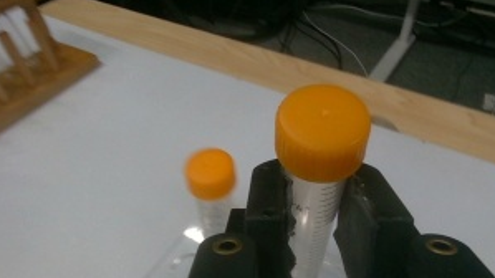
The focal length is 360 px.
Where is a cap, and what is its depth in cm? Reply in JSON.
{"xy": [211, 177], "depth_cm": 14.4}
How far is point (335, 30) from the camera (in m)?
1.734
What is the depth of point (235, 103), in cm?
36.6
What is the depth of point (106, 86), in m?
0.385
